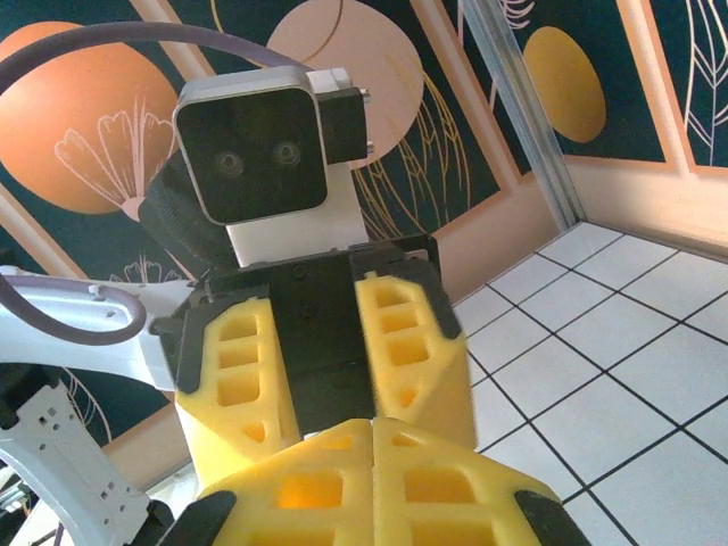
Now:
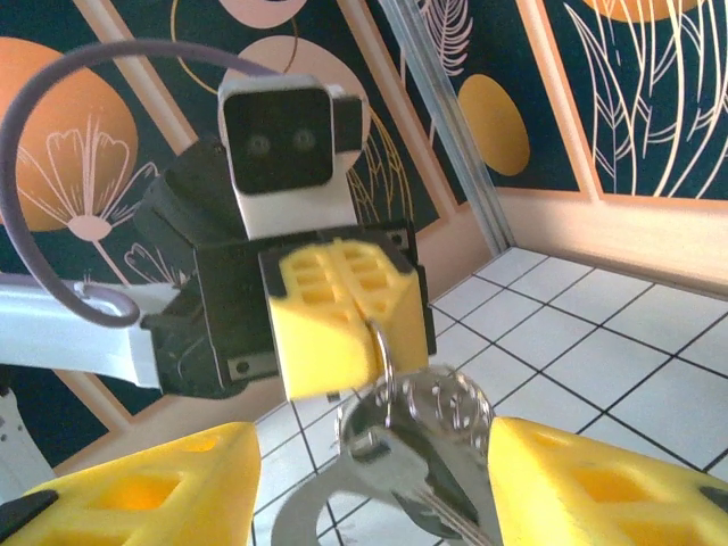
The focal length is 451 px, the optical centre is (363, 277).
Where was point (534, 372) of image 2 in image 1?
[598, 371]
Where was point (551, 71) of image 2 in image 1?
[636, 18]
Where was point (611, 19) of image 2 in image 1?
out of view
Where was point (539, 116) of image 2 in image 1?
[619, 74]
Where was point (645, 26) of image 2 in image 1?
out of view
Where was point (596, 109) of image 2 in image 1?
[693, 64]
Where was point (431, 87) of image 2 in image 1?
[492, 43]
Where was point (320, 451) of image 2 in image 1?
hidden
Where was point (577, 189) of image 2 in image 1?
[662, 159]
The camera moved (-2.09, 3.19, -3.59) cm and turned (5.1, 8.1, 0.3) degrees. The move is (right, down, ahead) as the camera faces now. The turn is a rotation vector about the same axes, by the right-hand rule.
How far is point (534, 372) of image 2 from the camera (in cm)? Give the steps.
Same point in image 1: (598, 371)
Lens distortion: small
Without the rotation = (598, 371) rotated by (-5.1, -8.1, -0.3) degrees = (527, 406)
Disparity in y = 406 - 372 = 34 px
Pixels from centre = 406 - 277 = 129 px
Depth = (focal length · move down - pixels from centre · move ahead) / disparity = (451 · 3.19 - 129 · (-3.59)) / 34 = (1438.69 - (-463.11)) / 34 = 1901.8 / 34 = 55.9 cm
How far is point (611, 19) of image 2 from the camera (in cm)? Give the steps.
Same point in image 1: out of view, so can't triangulate
Depth by eye ≈ 46.3 cm
